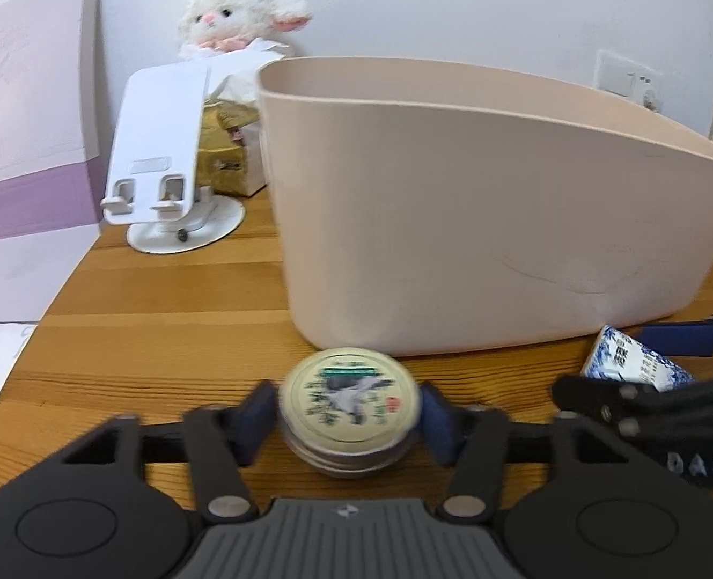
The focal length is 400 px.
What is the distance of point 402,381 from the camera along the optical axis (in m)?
0.144

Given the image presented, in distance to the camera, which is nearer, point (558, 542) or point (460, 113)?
point (558, 542)

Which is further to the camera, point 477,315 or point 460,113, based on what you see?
point 477,315

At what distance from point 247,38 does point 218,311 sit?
1.107 feet

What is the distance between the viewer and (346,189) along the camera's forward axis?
0.120 m

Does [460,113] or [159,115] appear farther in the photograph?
[159,115]

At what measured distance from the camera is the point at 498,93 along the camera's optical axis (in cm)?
28.4

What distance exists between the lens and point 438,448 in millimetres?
111

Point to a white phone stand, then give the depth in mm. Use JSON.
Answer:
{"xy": [160, 159], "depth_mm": 226}

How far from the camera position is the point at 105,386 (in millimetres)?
164

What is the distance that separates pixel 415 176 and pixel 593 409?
0.361 feet

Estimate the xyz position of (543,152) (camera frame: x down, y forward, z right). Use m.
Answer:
(-0.043, 0.111, 0.058)

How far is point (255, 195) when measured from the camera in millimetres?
335

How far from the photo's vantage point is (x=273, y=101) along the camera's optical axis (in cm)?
11.0

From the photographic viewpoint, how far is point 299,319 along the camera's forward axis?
17.5cm

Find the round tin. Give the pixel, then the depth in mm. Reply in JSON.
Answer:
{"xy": [350, 405], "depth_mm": 136}

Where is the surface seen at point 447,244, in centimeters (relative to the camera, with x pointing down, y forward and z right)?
(-1.5, 13.4, 3.1)

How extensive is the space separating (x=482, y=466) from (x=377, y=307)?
8.6cm

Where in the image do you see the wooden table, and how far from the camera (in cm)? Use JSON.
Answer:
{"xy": [160, 309], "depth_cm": 21.1}

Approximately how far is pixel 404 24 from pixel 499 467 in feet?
1.850
